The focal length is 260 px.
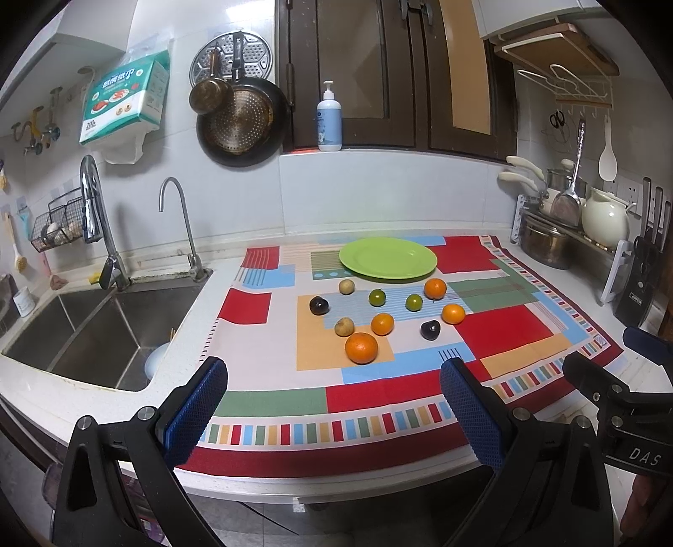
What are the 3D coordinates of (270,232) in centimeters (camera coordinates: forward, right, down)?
(64.6, -16.3, -13.7)

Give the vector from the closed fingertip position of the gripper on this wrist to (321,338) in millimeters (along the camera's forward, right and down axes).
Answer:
(234, -16, 40)

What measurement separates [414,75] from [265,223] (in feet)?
1.951

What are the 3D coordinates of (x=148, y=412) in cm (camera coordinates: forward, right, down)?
(6.2, -6.2, 4.2)

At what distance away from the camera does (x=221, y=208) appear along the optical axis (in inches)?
23.52

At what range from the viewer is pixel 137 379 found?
0.506 meters

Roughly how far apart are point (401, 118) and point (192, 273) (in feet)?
2.214

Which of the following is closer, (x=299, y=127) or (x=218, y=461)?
(x=218, y=461)

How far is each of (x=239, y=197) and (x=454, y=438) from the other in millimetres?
644

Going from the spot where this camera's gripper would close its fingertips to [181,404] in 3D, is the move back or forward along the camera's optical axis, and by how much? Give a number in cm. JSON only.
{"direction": "back", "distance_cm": 6.1}

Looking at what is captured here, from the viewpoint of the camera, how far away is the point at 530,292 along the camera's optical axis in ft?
1.441

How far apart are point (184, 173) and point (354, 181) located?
44.1cm

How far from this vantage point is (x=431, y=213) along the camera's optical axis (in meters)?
0.661

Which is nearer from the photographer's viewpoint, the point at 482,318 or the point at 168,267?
the point at 482,318

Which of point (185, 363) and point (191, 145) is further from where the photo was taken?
point (191, 145)

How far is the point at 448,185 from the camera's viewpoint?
24.59 inches

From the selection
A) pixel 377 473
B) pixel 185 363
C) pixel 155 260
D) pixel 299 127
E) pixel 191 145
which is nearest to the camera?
pixel 377 473

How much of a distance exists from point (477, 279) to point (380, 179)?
1.102 feet

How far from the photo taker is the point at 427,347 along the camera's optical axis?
0.335 m

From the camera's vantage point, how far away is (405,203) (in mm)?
643

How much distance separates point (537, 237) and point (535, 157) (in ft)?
0.974

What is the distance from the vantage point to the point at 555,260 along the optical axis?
53.2 centimetres

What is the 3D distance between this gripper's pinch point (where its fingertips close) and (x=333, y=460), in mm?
150

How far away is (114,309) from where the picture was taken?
52.6cm

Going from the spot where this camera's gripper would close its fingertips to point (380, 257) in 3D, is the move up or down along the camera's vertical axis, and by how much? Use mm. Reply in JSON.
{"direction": "up", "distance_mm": 99}

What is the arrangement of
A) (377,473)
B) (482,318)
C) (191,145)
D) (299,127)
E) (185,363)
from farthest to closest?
(299,127) > (191,145) > (482,318) > (185,363) > (377,473)

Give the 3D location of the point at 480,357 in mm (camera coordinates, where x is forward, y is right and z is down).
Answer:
(307, 203, 99)
